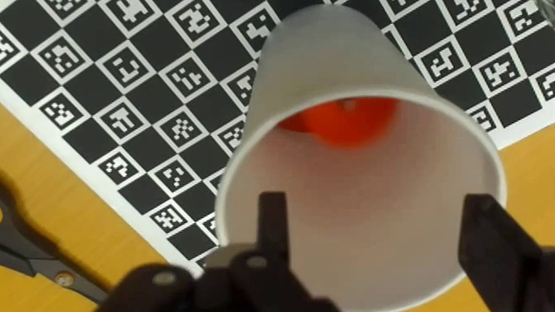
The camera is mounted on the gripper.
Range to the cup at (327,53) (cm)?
Close to 19.5 cm.

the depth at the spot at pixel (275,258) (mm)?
126 mm.

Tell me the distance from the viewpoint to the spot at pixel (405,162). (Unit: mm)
It's 239 mm away.

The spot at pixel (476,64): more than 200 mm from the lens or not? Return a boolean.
true

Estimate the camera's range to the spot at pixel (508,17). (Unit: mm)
265 mm.

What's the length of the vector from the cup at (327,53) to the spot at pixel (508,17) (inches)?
That's roughly 4.5 in.

